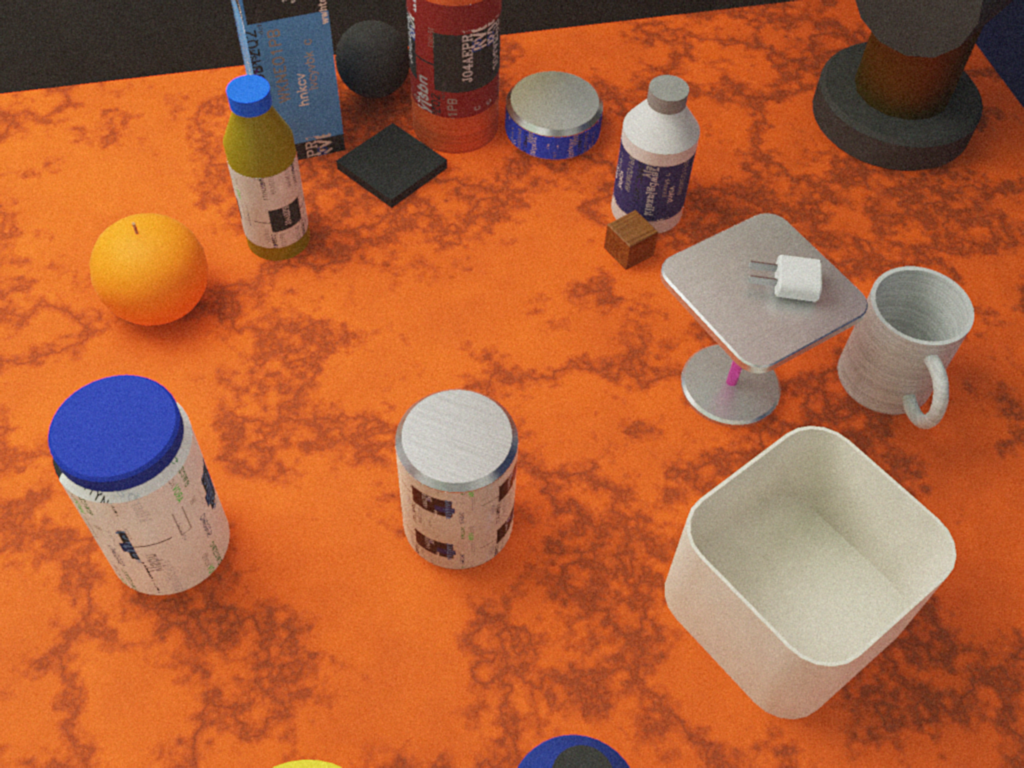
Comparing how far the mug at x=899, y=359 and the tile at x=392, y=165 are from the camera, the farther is the tile.
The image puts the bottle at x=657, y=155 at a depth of 83.1 centimetres.
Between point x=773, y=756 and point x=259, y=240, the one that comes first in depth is point x=773, y=756.
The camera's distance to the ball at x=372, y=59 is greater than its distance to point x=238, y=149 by 15.5 centimetres.
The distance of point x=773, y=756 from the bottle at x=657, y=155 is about 44.0 centimetres.
